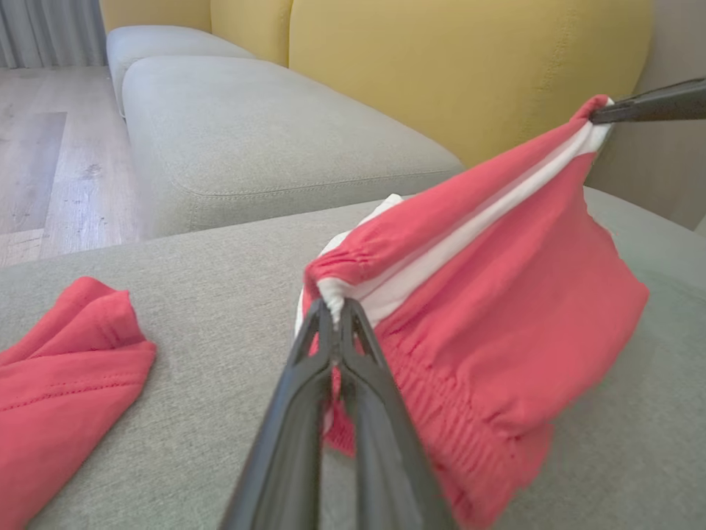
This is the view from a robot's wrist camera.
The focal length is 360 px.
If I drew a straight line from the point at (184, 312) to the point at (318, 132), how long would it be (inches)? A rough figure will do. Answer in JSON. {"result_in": 19}
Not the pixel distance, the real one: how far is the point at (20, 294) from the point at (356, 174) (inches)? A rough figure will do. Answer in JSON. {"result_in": 18}
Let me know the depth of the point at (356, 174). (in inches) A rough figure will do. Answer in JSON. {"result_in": 23}
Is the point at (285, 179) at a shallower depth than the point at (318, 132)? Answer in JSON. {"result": true}
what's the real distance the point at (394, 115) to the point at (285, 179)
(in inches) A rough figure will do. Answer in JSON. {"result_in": 20}
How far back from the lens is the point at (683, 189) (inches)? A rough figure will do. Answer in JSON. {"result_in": 29}
